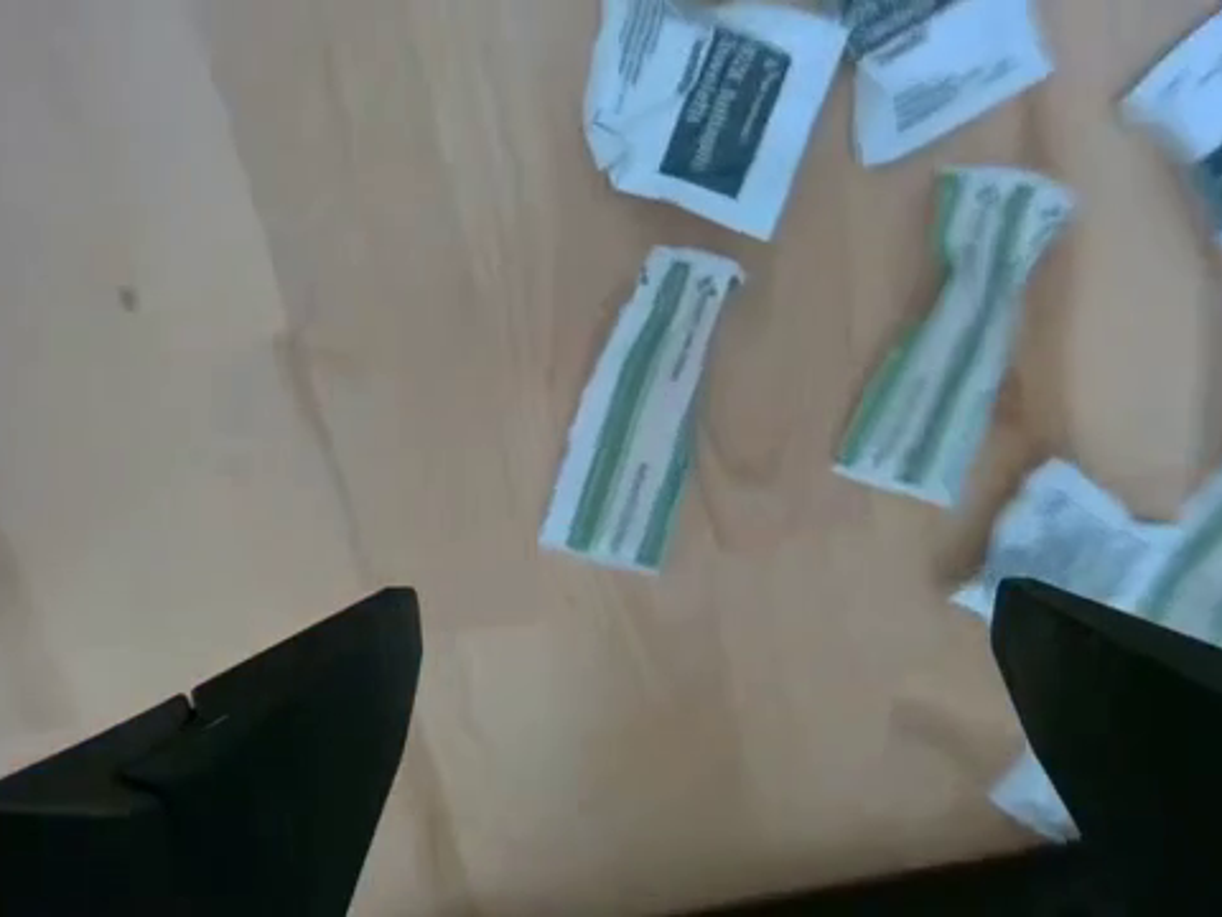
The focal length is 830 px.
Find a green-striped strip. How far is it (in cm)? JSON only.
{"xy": [640, 439], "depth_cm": 21.8}
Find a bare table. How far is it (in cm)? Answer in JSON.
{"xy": [187, 383], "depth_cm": 20.7}
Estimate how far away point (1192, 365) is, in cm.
21.9
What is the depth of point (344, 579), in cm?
22.8
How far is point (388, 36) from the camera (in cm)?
18.3
